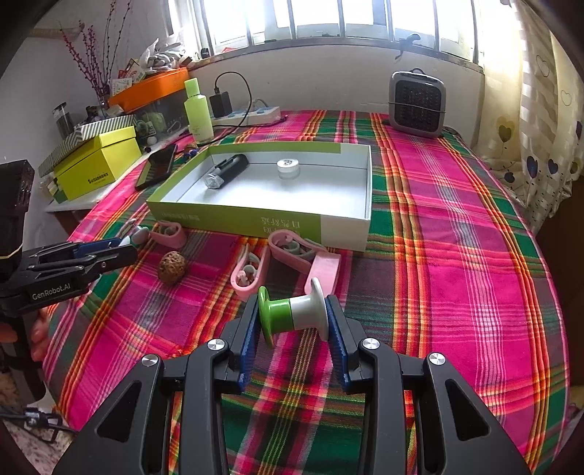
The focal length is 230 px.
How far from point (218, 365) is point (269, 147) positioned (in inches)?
11.07

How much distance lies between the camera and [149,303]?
0.17 m

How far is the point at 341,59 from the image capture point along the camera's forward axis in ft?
1.49

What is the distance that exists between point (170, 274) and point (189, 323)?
0.148 feet

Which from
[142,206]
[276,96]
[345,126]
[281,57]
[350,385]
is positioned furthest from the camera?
[276,96]

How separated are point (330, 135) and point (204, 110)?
27.3 cm

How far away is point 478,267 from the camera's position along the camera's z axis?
0.494ft

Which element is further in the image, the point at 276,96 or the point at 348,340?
the point at 276,96

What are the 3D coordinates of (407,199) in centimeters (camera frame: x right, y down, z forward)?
(12.9, -5.1, 22.1)

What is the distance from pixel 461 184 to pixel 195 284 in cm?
34.6

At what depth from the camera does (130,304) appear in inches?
6.69

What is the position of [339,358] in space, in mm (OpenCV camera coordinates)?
(18, 42, 74)

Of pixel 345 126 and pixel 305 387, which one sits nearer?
pixel 305 387

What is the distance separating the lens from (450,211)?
200mm

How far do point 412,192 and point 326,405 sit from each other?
0.24m

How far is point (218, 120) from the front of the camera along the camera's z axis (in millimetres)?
487

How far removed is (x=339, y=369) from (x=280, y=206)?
0.19 meters

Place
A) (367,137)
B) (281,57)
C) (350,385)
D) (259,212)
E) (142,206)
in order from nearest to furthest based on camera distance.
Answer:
(350,385)
(259,212)
(142,206)
(367,137)
(281,57)

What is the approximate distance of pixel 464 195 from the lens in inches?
8.73

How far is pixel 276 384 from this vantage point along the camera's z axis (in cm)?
12.0

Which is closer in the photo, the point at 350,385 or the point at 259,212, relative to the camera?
the point at 350,385

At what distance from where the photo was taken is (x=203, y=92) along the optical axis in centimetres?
59.7

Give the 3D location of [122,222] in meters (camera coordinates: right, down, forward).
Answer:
(-0.252, -0.034, 0.269)
